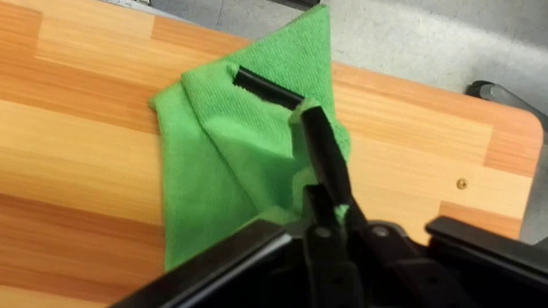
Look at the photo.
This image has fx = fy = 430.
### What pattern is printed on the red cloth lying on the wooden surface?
The cloth is green and plain, not red.

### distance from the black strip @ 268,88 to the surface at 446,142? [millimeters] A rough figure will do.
139 mm.

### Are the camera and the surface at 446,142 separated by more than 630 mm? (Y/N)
N.

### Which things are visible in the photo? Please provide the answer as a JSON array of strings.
["green cloth", "wooden tabletop", "black gripper", "grey floor", "screw"]

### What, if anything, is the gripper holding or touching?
A green cloth.

